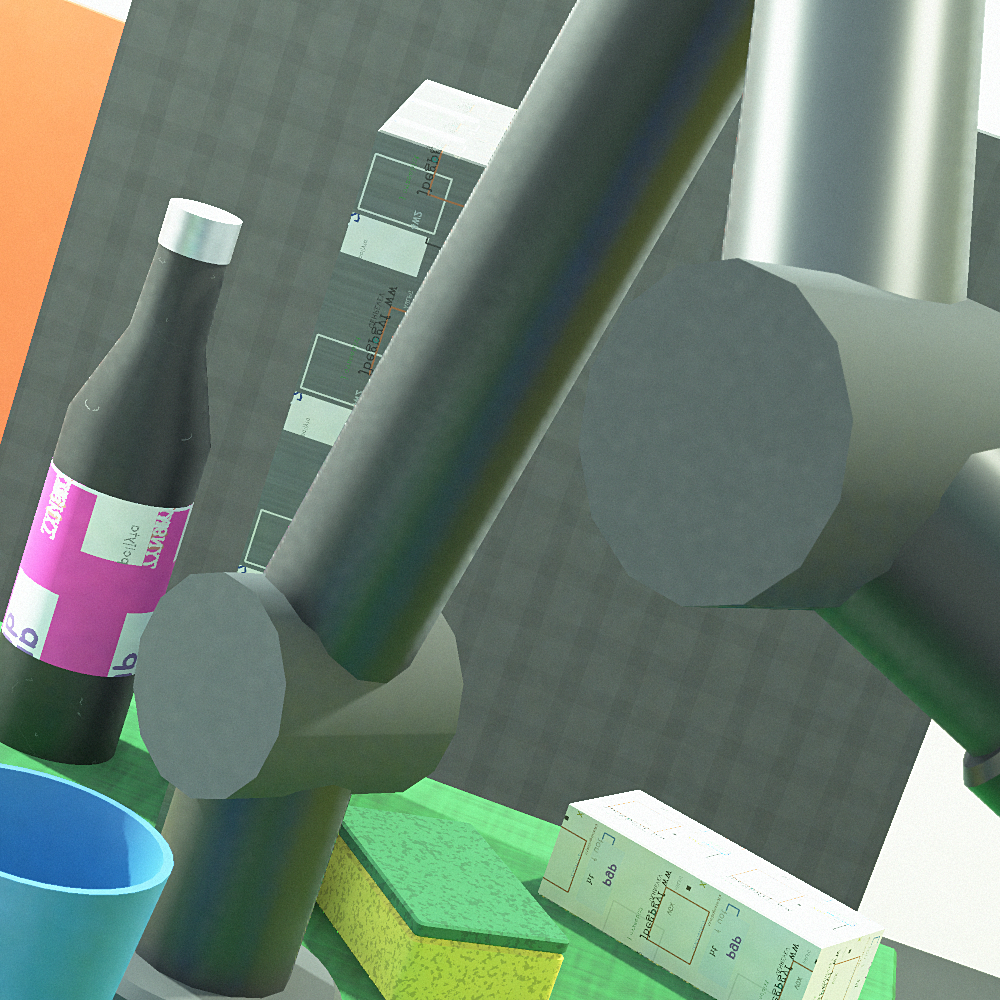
**Quick one: depth of the bottle at x=115, y=507 in cm?**
119.6 cm

**Calculate the distance from the bottle at x=115, y=507 to the sponge at x=436, y=911. Use cm.**
21.7 cm

**Which sits further from the lens, the point at x=564, y=54 or the box at x=705, y=905?**
The box at x=705, y=905

